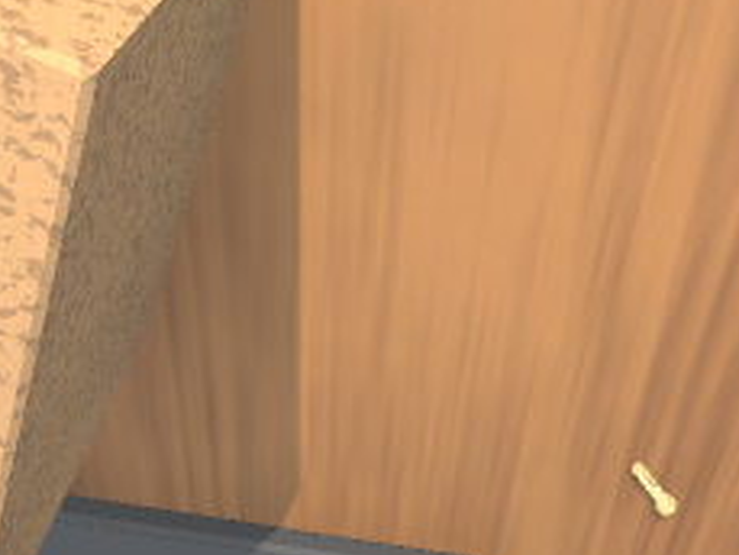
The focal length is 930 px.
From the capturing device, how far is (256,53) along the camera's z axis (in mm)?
165

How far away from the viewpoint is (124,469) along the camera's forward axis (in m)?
0.23

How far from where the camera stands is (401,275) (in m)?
0.19

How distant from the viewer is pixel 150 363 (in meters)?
0.21

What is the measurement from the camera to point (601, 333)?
0.19 meters

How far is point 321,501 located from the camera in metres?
0.23
